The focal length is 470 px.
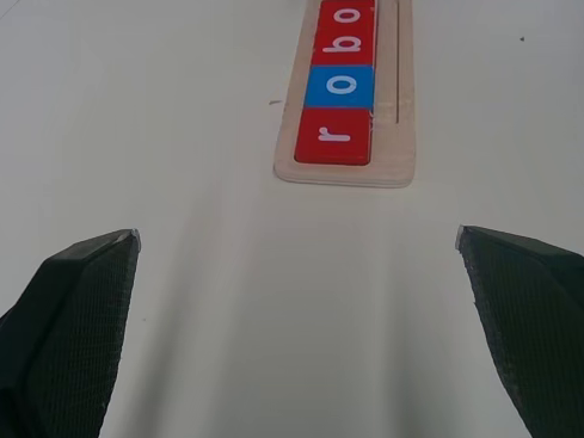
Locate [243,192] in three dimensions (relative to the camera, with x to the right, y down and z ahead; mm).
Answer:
(-21, -11, 198)

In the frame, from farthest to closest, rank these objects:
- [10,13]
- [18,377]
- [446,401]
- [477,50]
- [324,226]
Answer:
[10,13] > [477,50] > [324,226] > [446,401] > [18,377]

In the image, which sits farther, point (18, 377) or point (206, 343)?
point (206, 343)

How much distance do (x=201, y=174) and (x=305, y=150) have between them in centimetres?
4.7

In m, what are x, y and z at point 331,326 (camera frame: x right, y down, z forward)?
(0.013, 0.036, 0.161)

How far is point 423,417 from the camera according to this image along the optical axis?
141 mm

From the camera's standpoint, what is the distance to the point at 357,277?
0.560 ft

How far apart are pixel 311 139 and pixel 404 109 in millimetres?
46

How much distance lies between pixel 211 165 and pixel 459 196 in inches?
4.10

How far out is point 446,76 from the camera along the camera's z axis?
0.23 m

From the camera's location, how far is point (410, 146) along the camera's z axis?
201 millimetres

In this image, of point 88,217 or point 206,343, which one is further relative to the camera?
point 88,217

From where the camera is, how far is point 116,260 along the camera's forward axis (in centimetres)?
8.7

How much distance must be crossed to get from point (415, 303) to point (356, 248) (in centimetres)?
2.9

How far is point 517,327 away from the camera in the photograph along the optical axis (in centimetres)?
8.4

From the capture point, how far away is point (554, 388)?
75 millimetres

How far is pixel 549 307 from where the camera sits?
0.08m

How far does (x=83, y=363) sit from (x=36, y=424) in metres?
0.01

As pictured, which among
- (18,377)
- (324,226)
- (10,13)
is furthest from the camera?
(10,13)

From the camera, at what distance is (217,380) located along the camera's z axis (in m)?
0.15

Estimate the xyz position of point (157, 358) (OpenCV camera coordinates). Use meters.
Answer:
(-0.046, 0.048, 0.159)

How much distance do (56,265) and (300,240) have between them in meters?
0.12

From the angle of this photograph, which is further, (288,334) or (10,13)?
(10,13)
